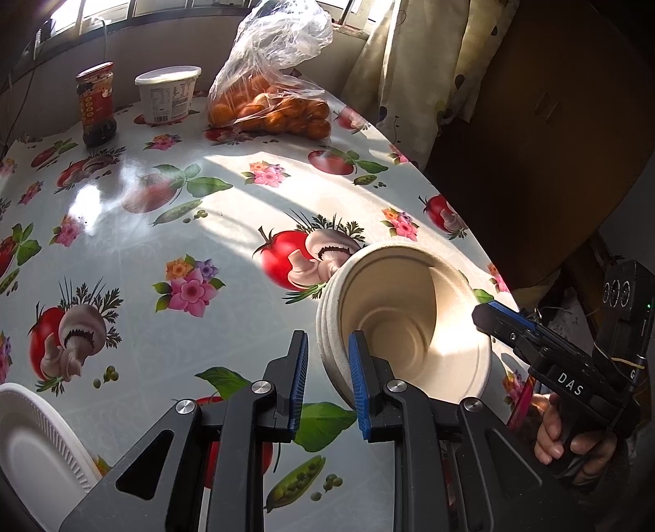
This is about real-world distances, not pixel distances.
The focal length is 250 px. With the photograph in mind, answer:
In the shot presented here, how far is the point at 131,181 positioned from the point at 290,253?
0.707 ft

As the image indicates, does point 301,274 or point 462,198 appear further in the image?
point 462,198

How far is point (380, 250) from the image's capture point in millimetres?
166

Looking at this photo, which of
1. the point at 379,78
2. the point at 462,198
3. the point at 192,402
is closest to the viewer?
the point at 192,402

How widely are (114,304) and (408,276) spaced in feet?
0.762

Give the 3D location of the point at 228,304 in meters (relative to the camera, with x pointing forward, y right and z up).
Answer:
(0.181, -0.074, -0.022)

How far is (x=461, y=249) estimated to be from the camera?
1.033 feet

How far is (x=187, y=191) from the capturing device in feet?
0.756

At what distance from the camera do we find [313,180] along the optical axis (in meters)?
0.299

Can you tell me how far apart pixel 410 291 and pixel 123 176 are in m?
0.339

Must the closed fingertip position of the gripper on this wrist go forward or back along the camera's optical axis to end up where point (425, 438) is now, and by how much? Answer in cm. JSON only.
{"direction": "back", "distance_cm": 7.7}

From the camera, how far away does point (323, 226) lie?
0.845 feet

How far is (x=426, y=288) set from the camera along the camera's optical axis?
0.592ft

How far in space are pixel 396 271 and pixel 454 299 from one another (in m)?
0.051

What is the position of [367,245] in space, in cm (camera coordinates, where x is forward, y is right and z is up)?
(26.1, 4.3, 3.1)

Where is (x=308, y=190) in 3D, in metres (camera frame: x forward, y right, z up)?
(0.283, -0.020, 0.099)

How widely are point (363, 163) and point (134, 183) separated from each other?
32.6 centimetres

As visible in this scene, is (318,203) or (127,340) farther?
(318,203)

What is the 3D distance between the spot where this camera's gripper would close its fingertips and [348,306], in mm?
38

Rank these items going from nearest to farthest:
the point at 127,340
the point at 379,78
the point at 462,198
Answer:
the point at 127,340, the point at 379,78, the point at 462,198

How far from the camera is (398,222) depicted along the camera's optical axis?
30.1 cm

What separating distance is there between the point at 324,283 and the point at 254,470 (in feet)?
0.585

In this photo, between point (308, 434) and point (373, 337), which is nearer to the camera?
point (308, 434)

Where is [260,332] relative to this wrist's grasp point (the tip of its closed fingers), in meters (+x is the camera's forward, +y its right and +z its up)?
(0.048, -0.047, -0.007)

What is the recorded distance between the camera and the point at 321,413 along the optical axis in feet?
0.515

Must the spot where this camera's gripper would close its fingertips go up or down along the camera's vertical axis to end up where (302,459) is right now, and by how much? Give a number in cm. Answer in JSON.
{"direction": "down", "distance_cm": 8.8}

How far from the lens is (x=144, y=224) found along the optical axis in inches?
7.60
